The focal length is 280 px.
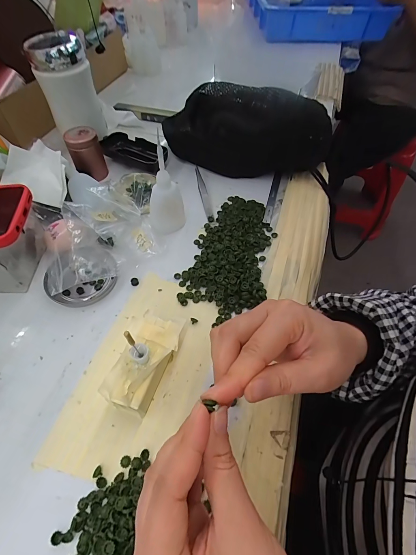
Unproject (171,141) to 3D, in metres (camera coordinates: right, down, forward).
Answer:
(-0.058, -0.214, 0.442)

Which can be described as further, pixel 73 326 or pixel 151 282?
pixel 151 282

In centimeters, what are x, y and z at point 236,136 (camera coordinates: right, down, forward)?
(4.2, -20.1, 40.3)

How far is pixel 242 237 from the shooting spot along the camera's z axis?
0.36m

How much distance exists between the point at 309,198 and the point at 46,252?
0.36 m

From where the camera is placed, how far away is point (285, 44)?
851mm

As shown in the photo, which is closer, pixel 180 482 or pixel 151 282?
pixel 180 482

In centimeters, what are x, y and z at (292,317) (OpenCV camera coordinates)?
(5.8, 2.8, 19.1)

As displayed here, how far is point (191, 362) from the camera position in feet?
0.90

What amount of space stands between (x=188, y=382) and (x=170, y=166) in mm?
347

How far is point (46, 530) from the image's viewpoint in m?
0.20

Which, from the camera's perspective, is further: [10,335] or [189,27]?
[189,27]

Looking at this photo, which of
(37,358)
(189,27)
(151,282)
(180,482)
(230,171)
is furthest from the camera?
(189,27)

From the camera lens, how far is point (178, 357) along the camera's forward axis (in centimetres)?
27.7

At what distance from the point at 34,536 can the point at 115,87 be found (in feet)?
2.49

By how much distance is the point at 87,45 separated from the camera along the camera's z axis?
54.9 cm

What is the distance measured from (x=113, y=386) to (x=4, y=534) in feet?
0.41

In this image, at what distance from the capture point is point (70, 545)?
20.0 centimetres

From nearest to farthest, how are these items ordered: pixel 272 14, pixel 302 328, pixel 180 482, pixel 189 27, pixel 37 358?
pixel 180 482 < pixel 302 328 < pixel 37 358 < pixel 272 14 < pixel 189 27

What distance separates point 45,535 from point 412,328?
0.33m

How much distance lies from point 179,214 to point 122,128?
0.29 meters

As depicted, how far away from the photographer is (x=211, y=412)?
16.3 cm

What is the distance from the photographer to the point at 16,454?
0.23 meters
